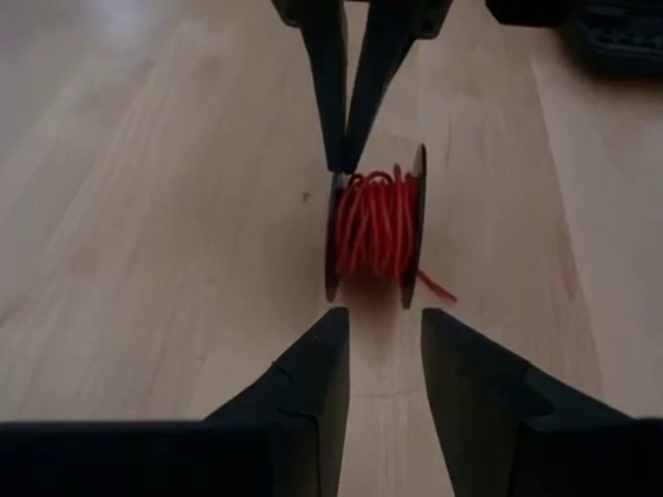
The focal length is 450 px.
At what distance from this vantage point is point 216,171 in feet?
0.80

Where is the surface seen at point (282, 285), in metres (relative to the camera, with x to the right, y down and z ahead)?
(-0.022, 0.017, 0.206)

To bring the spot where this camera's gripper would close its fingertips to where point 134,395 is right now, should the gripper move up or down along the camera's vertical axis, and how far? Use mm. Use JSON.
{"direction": "down", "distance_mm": 37}

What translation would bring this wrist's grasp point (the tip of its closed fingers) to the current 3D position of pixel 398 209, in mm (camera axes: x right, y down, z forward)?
(12, -35, 65)

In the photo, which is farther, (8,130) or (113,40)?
(113,40)

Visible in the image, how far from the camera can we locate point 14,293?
19.5cm

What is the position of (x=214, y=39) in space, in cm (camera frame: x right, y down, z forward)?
(-8.1, -14.6, 31.4)

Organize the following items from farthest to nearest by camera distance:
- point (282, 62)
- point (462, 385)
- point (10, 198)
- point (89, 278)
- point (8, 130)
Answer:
point (282, 62) → point (8, 130) → point (10, 198) → point (89, 278) → point (462, 385)

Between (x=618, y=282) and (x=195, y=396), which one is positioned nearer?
(x=195, y=396)

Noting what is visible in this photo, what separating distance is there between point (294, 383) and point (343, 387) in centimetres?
1.9

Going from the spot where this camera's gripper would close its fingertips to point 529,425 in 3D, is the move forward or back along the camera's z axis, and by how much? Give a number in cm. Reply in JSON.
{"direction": "back", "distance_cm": 5.3}

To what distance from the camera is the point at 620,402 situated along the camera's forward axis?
185mm

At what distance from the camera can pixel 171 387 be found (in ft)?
0.58

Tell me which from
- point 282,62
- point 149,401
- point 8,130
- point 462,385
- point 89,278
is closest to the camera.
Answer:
point 462,385

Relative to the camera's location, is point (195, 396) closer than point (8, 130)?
Yes

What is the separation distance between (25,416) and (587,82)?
38.5 cm

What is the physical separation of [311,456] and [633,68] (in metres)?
0.37

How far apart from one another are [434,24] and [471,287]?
4.74 inches

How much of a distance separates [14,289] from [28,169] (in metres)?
0.07

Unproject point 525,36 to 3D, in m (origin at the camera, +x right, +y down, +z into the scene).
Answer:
(0.154, -0.169, 0.349)

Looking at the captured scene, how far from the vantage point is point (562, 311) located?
0.21m

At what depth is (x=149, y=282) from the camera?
0.664ft

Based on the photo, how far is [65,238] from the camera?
0.21 metres

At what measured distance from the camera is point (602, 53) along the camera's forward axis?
0.31 meters

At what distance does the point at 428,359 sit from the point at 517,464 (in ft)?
0.12

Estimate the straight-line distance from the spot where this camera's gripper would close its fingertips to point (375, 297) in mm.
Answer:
97

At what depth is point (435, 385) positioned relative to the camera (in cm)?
9.1
